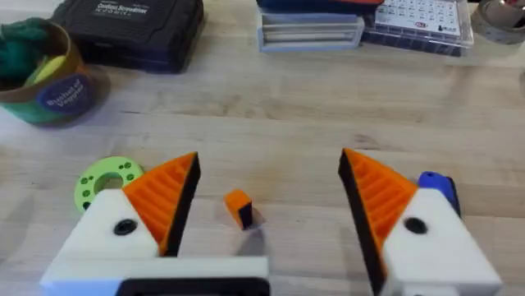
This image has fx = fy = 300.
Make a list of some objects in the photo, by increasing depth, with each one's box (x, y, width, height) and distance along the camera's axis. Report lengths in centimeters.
small orange block: [224, 189, 29, 40], 32.2 cm
blue plastic tool: [418, 171, 43, 45], 39.4 cm
green plastic ring: [74, 156, 70, 57], 40.3 cm
yellow plush vegetable: [32, 55, 34, 29], 40.3 cm
green plush vegetable: [0, 18, 48, 63], 42.5 cm
clear plastic box: [258, 10, 106, 42], 52.3 cm
clear plastic box: [362, 0, 112, 56], 53.1 cm
tape roll: [471, 0, 54, 44], 55.6 cm

